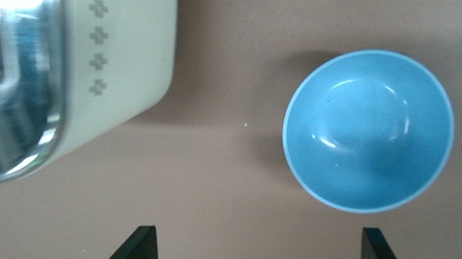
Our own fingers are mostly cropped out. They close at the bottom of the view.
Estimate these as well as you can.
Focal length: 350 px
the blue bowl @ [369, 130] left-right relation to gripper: right
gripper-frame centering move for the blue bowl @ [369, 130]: right by 9.2 centimetres; up by 3.5 centimetres
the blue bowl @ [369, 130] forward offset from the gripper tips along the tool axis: 16.3 centimetres
